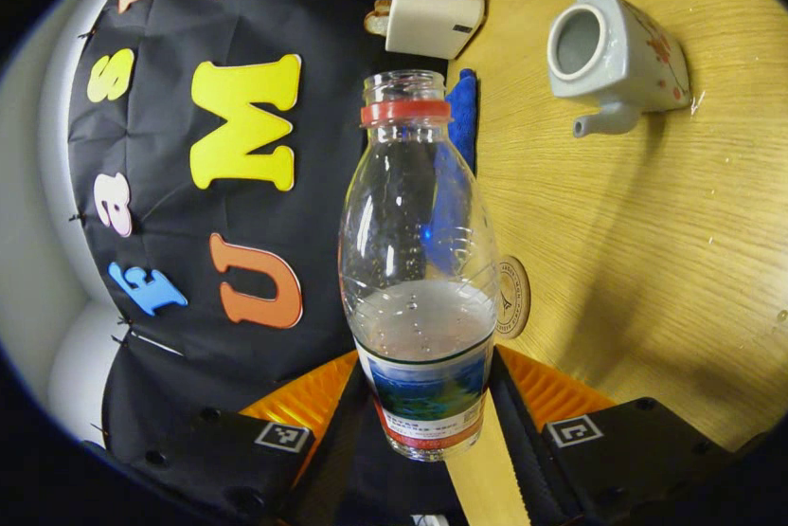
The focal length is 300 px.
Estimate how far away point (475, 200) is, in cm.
9.7
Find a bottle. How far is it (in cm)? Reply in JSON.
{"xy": [420, 278], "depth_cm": 8.8}
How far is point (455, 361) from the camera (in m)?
0.091
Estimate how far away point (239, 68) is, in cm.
49.7
